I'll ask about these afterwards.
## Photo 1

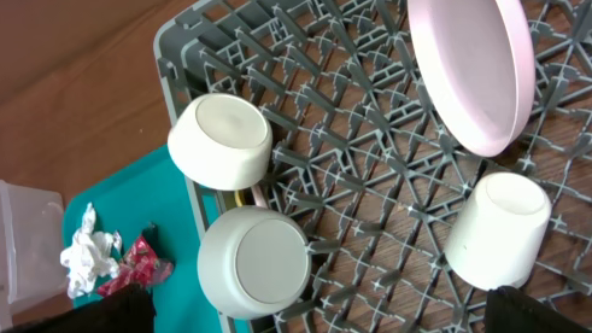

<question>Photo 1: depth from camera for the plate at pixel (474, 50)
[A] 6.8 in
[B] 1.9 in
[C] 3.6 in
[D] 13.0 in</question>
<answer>D</answer>
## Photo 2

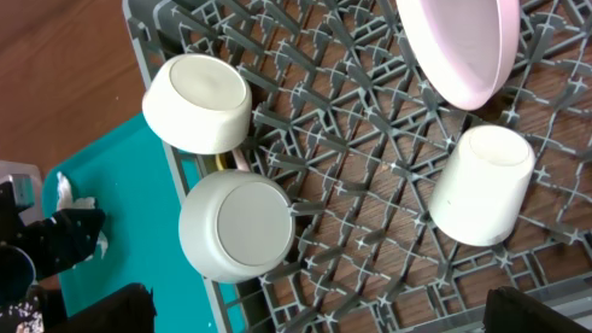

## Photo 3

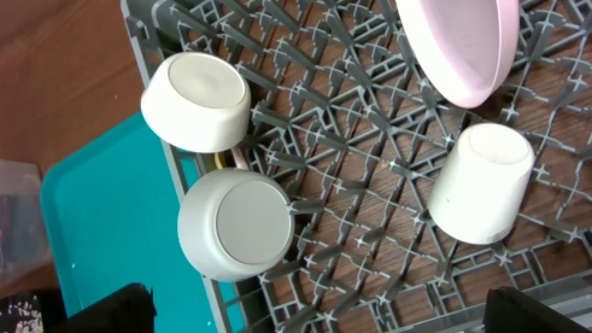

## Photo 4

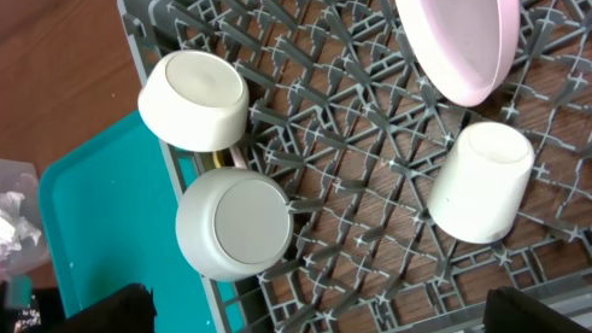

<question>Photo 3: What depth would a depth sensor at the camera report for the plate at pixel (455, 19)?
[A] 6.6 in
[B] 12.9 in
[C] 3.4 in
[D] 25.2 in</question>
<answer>B</answer>
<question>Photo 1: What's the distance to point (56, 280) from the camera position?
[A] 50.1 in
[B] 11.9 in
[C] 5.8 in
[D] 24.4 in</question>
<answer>D</answer>
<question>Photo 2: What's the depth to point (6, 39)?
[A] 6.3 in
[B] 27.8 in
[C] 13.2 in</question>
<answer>B</answer>
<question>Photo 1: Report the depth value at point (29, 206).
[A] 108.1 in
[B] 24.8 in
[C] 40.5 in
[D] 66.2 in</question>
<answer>B</answer>
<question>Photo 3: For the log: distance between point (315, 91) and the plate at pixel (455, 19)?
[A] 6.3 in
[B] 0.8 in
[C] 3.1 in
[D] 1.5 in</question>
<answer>A</answer>
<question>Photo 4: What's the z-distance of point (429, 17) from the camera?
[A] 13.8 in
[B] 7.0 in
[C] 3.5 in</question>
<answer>A</answer>
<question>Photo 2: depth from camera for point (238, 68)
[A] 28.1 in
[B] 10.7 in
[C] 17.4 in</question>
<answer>C</answer>
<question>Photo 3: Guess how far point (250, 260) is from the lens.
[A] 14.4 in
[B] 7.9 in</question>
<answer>A</answer>
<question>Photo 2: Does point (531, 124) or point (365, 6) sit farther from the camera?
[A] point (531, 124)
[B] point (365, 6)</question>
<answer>B</answer>
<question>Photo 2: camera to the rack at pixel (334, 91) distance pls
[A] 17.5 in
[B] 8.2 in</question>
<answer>A</answer>
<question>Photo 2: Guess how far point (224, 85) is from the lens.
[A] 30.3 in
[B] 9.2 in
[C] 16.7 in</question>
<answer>C</answer>
